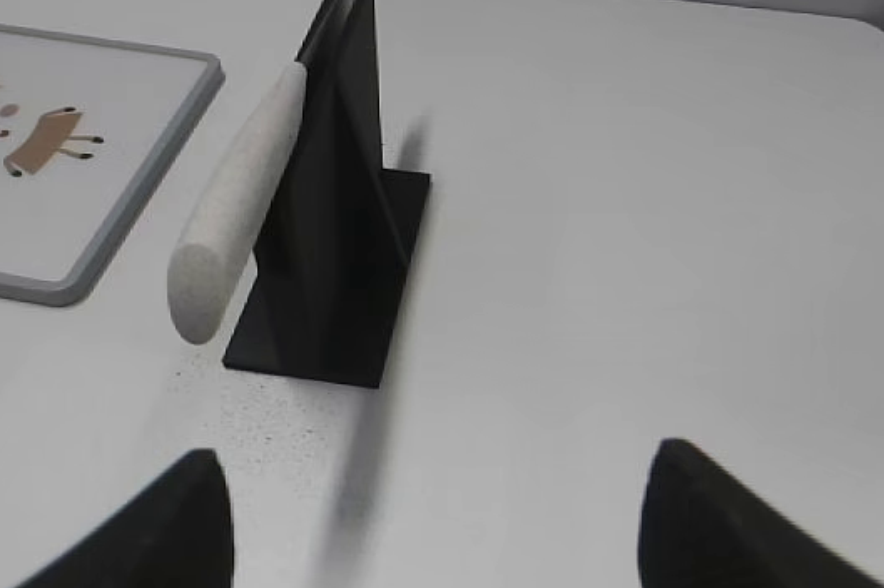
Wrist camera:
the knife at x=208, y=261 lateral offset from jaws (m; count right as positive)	-0.07
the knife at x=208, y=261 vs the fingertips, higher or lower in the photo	higher
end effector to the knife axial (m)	0.14
